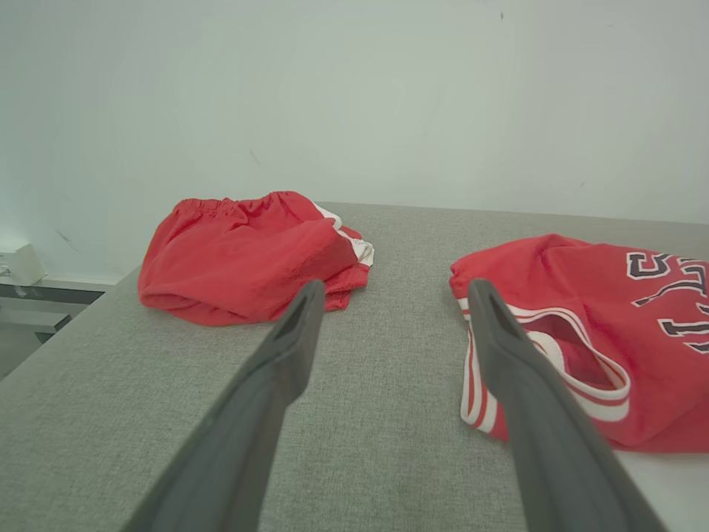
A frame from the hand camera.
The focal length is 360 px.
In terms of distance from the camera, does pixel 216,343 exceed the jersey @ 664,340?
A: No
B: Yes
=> B
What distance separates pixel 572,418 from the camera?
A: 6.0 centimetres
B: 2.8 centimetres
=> A
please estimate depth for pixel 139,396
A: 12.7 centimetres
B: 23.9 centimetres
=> B
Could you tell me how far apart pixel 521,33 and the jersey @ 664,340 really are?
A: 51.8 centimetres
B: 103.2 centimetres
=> A
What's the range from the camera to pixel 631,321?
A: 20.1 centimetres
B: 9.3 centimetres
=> A
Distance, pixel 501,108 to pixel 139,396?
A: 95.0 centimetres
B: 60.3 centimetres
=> B
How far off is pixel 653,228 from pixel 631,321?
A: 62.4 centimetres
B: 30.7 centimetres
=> B
